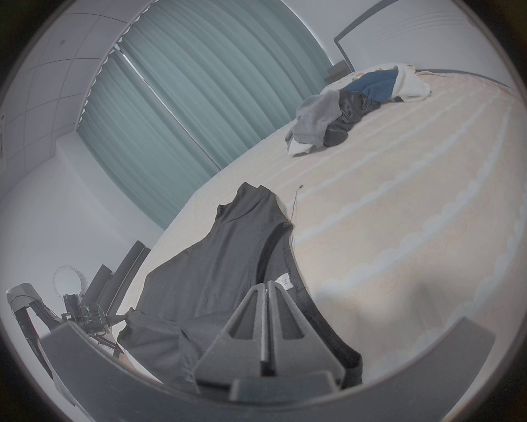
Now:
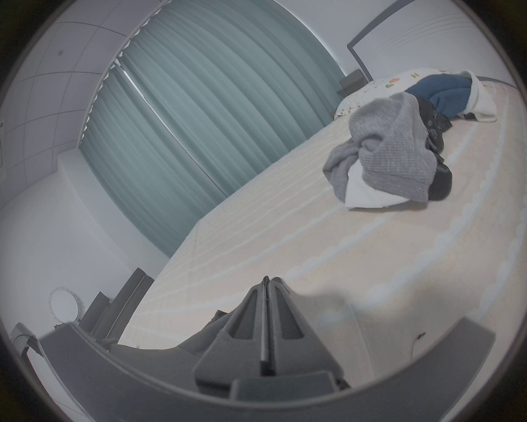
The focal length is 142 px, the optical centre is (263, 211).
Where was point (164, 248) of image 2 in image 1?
[161, 222]
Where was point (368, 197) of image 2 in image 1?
[297, 147]
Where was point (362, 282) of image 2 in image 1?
[286, 179]
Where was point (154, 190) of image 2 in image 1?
[153, 166]
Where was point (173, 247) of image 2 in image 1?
[168, 220]
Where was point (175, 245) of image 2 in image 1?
[172, 219]
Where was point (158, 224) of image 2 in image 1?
[157, 199]
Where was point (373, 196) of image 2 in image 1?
[299, 146]
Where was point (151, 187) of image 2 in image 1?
[151, 163]
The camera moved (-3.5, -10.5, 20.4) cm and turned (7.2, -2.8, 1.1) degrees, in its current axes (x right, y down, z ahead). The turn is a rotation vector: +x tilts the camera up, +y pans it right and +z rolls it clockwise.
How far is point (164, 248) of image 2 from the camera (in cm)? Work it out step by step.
Same point in image 1: (161, 222)
Lens distortion: too large to triangulate
Depth ≈ 207.1 cm
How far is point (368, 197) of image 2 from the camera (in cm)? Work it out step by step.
Same point in image 1: (297, 147)
Lens distortion: too large to triangulate
Depth ≈ 16.2 cm
